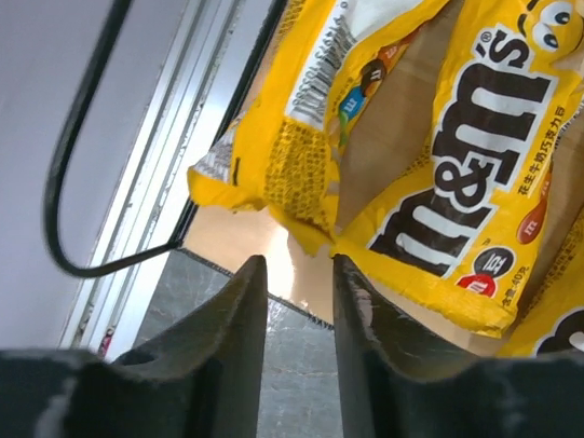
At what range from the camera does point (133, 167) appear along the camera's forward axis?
0.404 meters

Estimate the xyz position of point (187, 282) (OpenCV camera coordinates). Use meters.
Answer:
(-0.083, 0.050, 0.373)

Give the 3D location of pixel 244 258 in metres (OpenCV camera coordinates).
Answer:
(-0.018, 0.015, 0.183)

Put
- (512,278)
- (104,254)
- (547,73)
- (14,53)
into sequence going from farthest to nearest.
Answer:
(104,254), (14,53), (512,278), (547,73)

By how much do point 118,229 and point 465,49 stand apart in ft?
1.136

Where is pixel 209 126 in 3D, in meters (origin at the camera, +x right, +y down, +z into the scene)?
(-0.066, -0.075, 0.377)

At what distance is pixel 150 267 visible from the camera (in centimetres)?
37.9

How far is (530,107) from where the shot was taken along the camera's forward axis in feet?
0.414

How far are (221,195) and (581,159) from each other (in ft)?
0.399

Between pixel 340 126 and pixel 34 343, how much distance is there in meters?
0.377

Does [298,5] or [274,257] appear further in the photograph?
[274,257]

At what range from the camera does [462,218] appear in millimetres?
135

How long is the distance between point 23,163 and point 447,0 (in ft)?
0.884

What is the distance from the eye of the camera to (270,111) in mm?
133

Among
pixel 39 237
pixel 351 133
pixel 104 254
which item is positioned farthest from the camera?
pixel 104 254

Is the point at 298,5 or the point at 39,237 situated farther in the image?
the point at 39,237

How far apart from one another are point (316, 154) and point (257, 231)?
2.19 inches

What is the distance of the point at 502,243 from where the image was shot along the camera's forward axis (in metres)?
0.139

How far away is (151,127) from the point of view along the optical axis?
39.6 cm

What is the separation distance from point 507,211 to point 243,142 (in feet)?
0.262

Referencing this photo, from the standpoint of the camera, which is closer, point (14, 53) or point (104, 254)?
point (14, 53)

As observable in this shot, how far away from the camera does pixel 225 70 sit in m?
0.368

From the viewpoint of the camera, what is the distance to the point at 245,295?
10.7 centimetres
